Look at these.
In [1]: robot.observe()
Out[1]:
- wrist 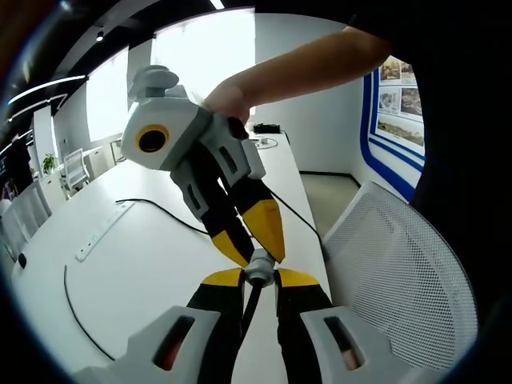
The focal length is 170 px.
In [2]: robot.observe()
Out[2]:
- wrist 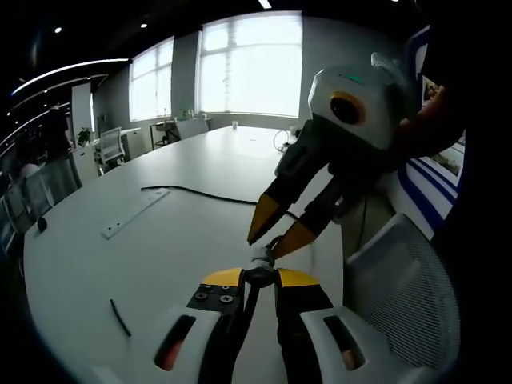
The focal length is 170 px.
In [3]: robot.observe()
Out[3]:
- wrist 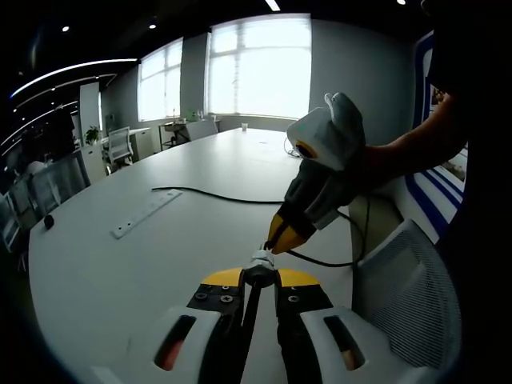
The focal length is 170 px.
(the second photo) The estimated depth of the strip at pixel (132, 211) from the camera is 43 cm.
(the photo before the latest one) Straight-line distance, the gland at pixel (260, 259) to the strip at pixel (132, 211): 51 cm.
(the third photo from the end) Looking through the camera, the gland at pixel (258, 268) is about 11 cm away.
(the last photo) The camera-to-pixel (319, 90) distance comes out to 176 cm.
